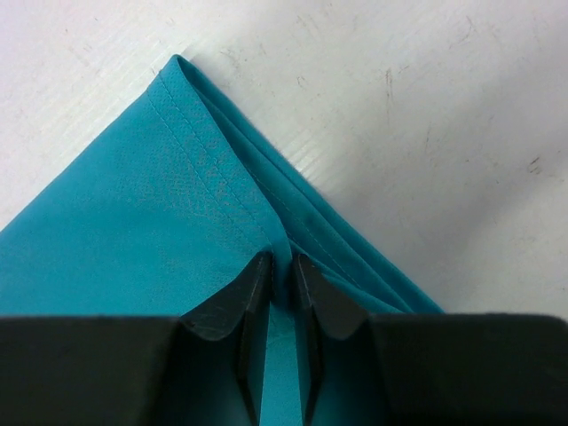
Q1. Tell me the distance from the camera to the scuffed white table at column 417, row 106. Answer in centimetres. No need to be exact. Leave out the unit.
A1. 14

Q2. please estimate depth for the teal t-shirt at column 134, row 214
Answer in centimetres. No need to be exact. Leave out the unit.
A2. 16

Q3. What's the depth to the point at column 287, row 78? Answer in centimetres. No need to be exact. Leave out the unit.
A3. 15

